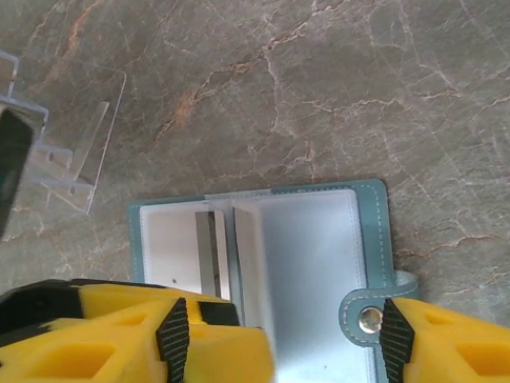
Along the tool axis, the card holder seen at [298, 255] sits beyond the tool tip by 91 mm.
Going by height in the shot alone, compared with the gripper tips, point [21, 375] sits lower.
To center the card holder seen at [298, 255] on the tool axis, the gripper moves 7 mm to the right and 55 mm down.
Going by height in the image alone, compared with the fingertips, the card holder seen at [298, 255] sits higher.
